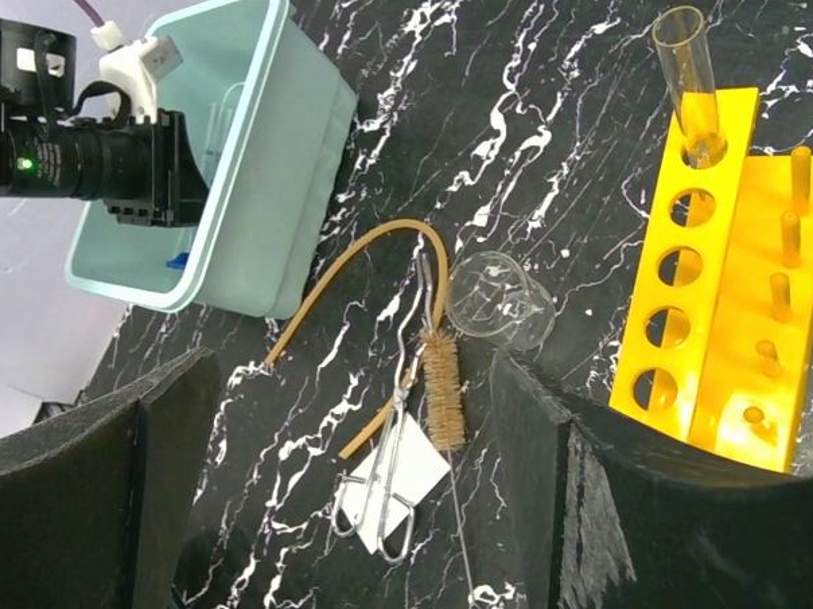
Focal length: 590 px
(1) Horizontally, is the white card at (x=421, y=467) on the left of the gripper?
A: Yes B: No
Solution: B
(2) With a reach of 200 mm from the fingertips, would the gripper be able to touch the teal bin at (x=264, y=97) without moving the arm?
A: No B: Yes
Solution: A
(3) Tell me whether the teal bin at (x=264, y=97) needs to go down or up in the image to reach the white card at (x=421, y=467).
A: down B: up
Solution: A
